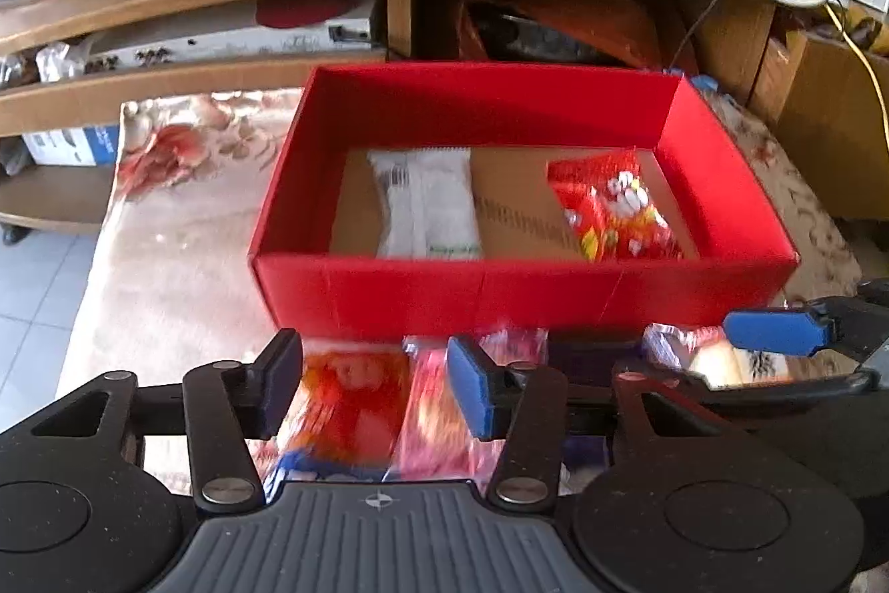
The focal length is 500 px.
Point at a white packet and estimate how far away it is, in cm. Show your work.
Location: (425, 186)
Opposite edges: (385, 208), (473, 200)
Apparent size = √((473 − 385)² + (208 − 200)²) = 88 px
Actual size ≈ 5.4 cm
Depth = focal length × actual size ÷ apparent size = 500 × 5.4 ÷ 88 = 30.7 cm
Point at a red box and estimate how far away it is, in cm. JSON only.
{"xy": [314, 291], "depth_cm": 22.9}
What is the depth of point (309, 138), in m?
0.308
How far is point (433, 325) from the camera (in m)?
0.242
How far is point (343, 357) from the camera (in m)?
0.240
